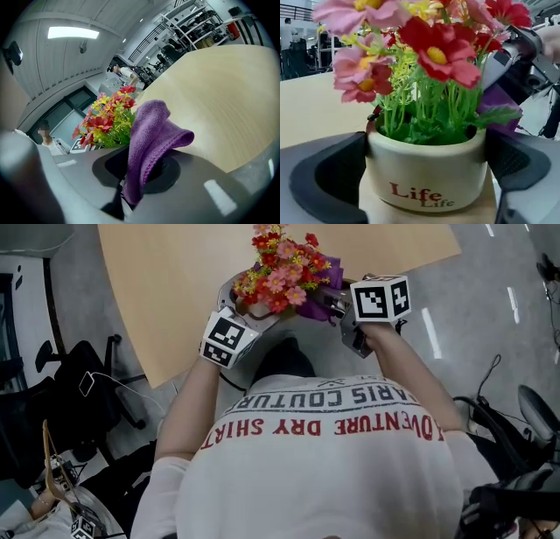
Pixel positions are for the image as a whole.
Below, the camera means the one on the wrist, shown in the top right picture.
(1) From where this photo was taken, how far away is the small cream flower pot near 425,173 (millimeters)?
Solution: approximately 90 millimeters
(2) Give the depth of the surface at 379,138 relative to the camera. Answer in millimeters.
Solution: approximately 96 millimeters
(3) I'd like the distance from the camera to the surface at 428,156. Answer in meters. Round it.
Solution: approximately 0.08 meters
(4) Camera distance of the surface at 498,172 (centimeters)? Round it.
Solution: approximately 10 centimeters
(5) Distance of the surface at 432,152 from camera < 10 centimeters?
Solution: yes
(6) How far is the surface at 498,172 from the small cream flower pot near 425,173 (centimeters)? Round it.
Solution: approximately 7 centimeters
